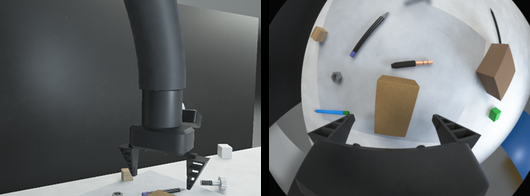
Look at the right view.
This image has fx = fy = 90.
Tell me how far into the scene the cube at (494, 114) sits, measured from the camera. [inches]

Around 6.8 inches.

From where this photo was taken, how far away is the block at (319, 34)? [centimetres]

I'd estimate 9.3 centimetres.

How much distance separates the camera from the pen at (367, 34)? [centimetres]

I'd estimate 11.6 centimetres.

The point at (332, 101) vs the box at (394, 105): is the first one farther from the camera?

yes

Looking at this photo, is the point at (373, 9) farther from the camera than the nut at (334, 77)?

no

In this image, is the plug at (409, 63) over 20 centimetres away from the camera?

no

